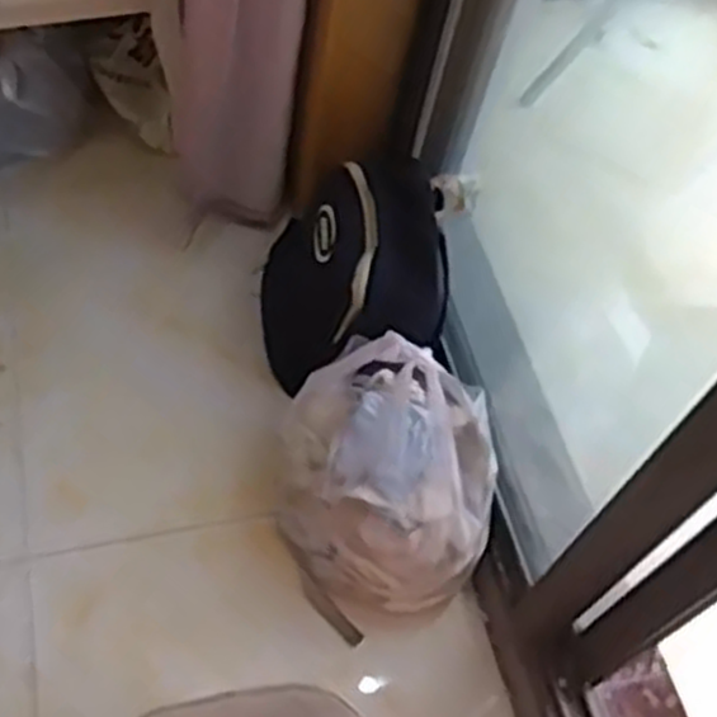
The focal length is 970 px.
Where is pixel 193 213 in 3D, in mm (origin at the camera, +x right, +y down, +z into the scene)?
(-270, -236, 1563)

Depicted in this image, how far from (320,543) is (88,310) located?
53.7 cm

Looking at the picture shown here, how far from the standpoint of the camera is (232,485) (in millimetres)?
1409

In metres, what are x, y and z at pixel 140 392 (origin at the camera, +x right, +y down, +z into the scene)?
(-0.335, 0.053, 1.481)

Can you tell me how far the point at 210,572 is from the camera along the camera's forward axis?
1390mm

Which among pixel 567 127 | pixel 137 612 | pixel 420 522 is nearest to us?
pixel 420 522

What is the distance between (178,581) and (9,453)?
0.31m

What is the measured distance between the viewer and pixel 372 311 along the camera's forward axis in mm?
1272

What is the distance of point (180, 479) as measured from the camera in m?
1.42

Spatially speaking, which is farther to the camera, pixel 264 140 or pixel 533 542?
pixel 264 140

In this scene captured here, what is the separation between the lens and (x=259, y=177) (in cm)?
150.1

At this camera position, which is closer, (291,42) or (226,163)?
(291,42)

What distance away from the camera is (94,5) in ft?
4.47

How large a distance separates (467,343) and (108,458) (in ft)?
1.80

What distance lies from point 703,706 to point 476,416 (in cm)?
50.4

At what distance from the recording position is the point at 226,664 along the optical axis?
4.472ft

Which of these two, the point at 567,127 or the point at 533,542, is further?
the point at 567,127

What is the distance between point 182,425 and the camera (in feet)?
4.76

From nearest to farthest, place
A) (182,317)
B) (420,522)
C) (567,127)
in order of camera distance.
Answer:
(420,522) → (182,317) → (567,127)

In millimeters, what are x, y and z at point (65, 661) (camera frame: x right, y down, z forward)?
(-400, 410, 1342)

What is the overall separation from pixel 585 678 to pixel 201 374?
0.66m

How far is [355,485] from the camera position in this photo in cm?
122.6

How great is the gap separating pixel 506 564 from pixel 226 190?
69.3 cm
